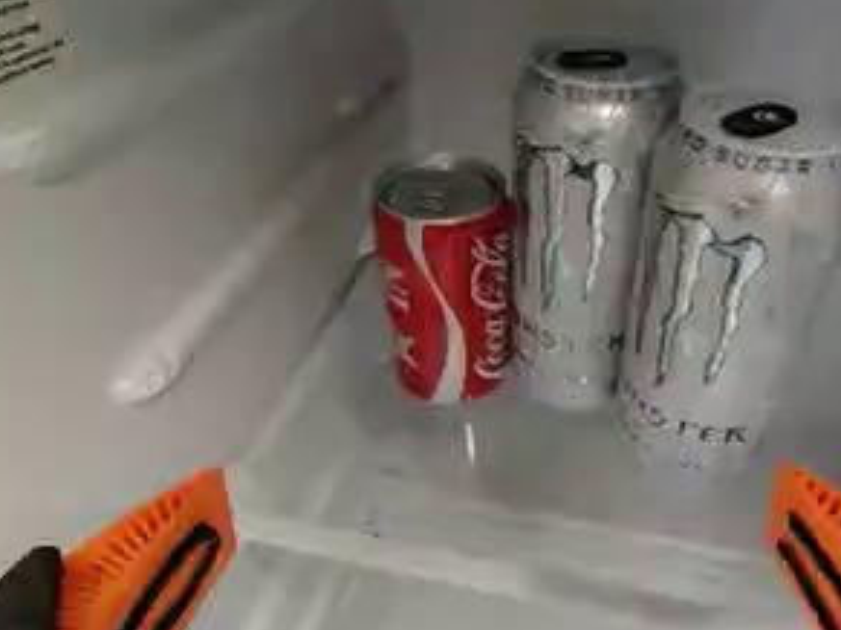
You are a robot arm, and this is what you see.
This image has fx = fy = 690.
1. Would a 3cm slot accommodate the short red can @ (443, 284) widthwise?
No.
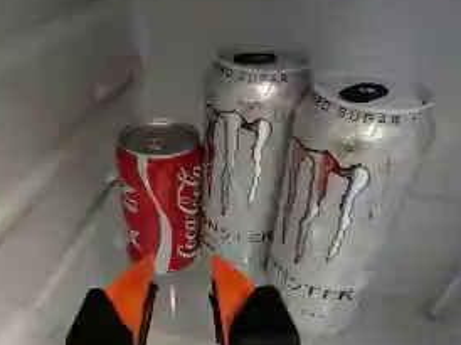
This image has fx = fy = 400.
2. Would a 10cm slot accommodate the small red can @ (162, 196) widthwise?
Yes.
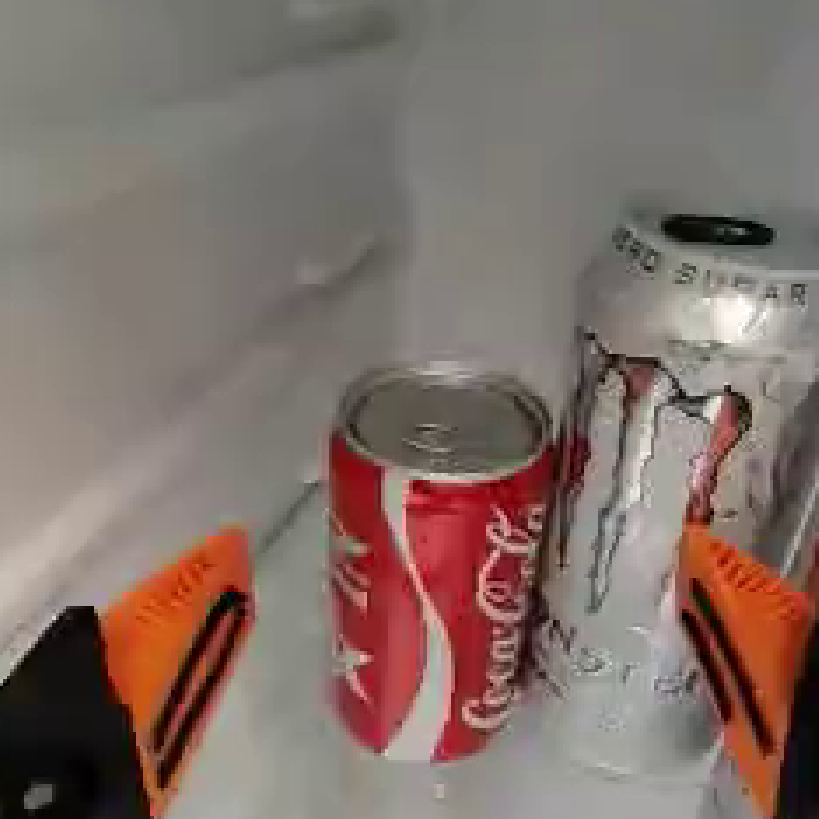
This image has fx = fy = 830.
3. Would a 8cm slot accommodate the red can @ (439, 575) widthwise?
Yes.
